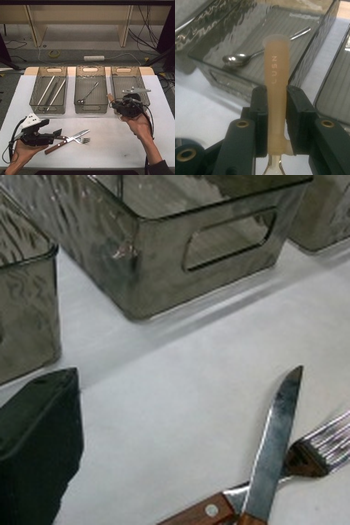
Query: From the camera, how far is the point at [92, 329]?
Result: ~0.260 meters.
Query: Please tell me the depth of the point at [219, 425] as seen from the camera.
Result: ~0.224 meters.
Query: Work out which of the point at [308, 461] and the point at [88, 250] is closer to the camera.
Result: The point at [308, 461].
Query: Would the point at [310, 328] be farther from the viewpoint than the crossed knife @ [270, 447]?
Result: Yes.
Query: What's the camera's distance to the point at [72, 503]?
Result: ~0.184 meters.
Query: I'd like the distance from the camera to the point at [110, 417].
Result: ~0.218 meters.
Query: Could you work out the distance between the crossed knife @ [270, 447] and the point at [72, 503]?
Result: ~0.104 meters.
